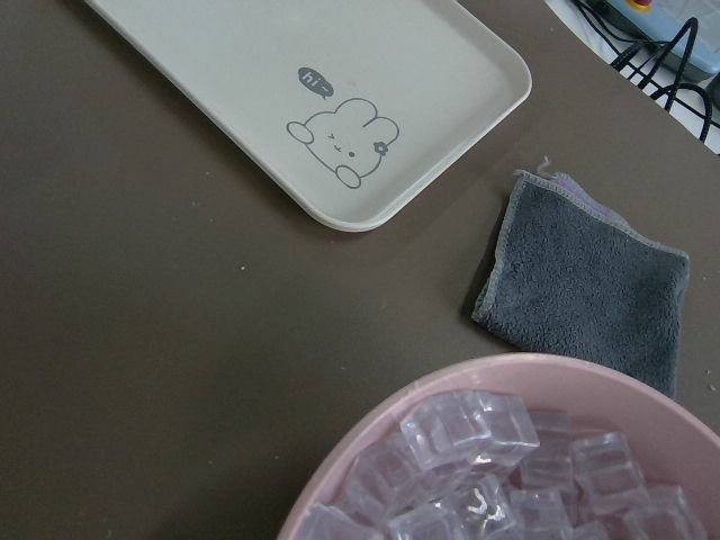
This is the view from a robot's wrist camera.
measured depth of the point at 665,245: 0.360 metres
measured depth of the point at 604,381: 0.192 metres
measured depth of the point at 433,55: 0.383 metres
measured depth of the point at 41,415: 0.225 metres
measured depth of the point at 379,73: 0.362 metres
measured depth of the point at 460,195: 0.335 metres
